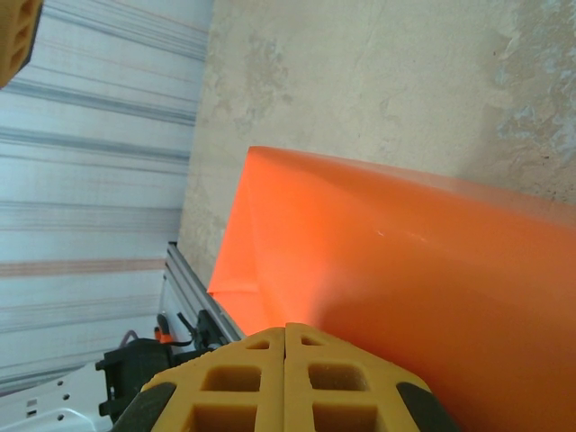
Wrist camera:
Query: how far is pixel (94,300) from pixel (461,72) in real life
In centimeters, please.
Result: 71.5
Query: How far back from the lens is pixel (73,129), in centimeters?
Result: 56.5
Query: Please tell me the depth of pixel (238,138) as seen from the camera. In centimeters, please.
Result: 47.3
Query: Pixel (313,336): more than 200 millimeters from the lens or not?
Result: Nope
